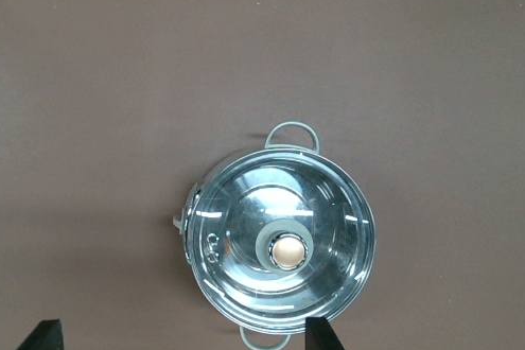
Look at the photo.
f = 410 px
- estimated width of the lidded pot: 24.7 cm
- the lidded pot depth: 48.5 cm
